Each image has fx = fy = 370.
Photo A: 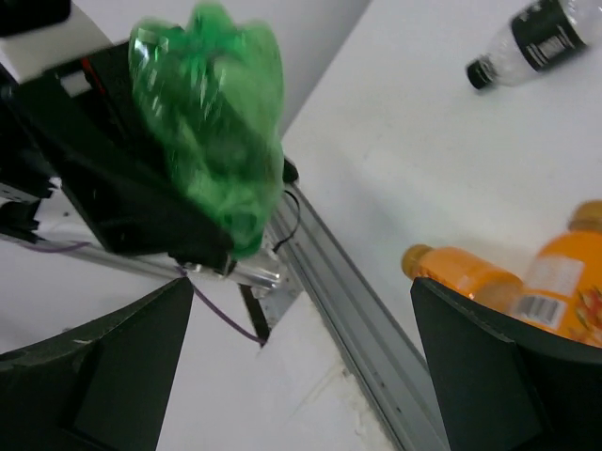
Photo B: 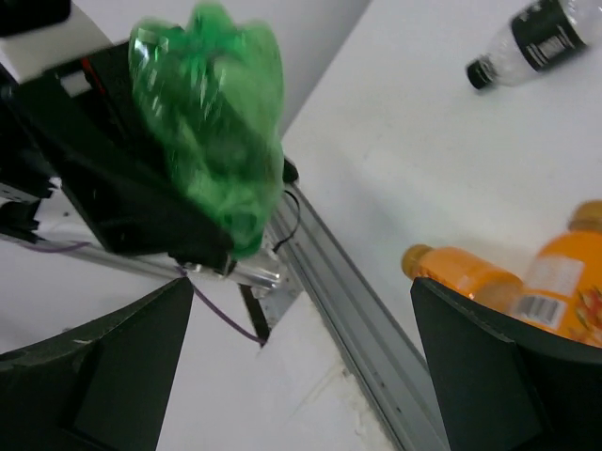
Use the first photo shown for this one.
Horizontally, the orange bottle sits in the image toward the right.
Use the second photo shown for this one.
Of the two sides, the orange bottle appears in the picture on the right.
